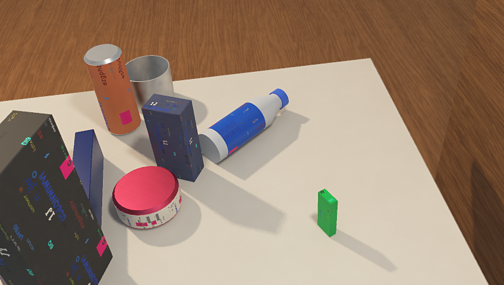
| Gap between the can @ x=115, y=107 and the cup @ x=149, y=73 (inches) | 0.3 |
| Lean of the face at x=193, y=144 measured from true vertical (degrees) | 0 |
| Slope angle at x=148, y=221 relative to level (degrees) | 90 |
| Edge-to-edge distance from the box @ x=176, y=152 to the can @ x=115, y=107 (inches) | 3.6 |
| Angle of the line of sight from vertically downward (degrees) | 49 |
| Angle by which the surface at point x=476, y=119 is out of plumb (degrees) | 0 |
